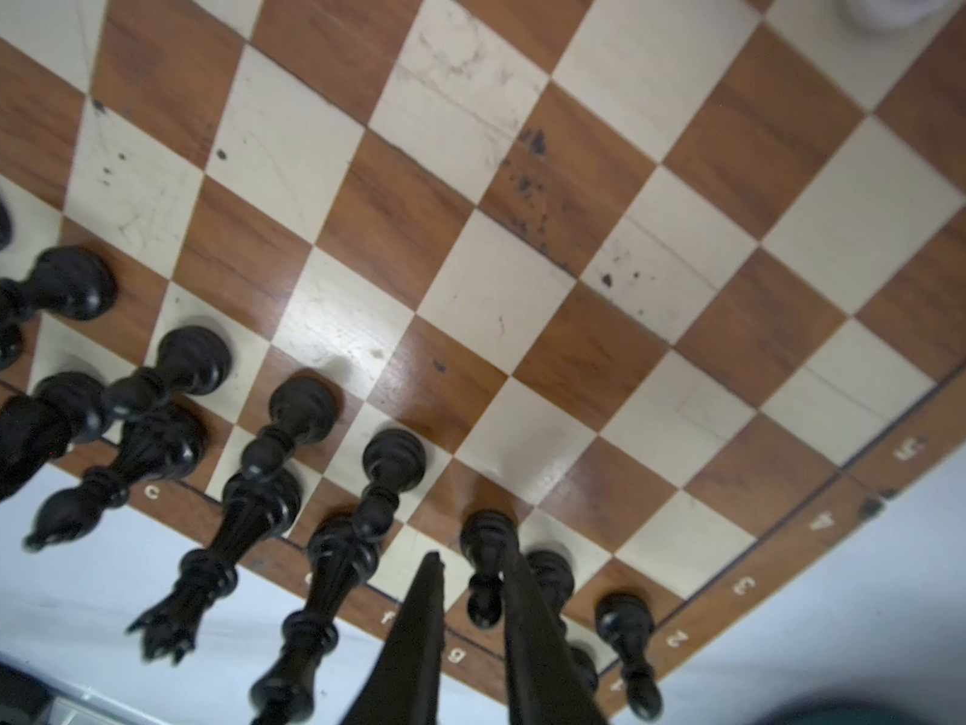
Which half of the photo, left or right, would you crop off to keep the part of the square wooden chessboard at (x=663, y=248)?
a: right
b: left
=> b
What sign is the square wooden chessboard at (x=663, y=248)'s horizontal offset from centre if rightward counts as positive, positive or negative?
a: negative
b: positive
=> b
